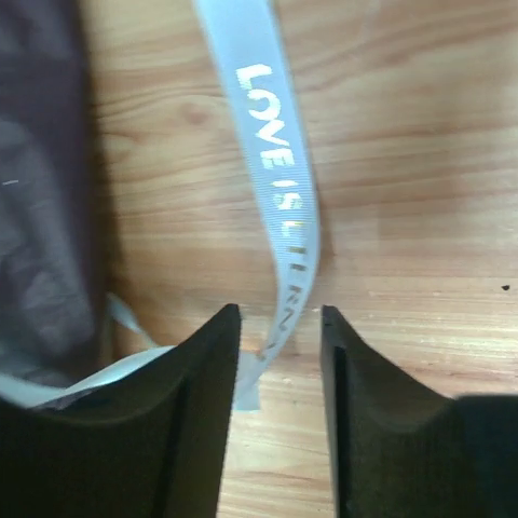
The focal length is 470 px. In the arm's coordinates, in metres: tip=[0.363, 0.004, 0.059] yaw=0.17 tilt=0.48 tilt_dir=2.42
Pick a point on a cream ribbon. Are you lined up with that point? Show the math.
Cream ribbon: pixel (278, 183)
Where the gripper would land: (313, 263)
Gap right in the image ≈ -0.013 m
Gap up in the image ≈ 0.032 m
Image right, in the arm's axes = (cos(yaw), sin(yaw)) = (cos(0.17), sin(0.17)) = (0.986, 0.169)
Image up, in the arm's axes = (-sin(yaw), cos(yaw)) = (-0.169, 0.986)
Move = gap right × image right + gap up × image up = -0.013 × (0.986, 0.169) + 0.032 × (-0.169, 0.986) = (-0.018, 0.029) m
New position = tip + move = (0.363, 0.004) + (-0.018, 0.029) = (0.345, 0.033) m
Length of the move = √((-0.018)² + 0.029²) = 0.034 m
Lined up (within 0.02 m)? 0.034 ≥ 0.02, so no
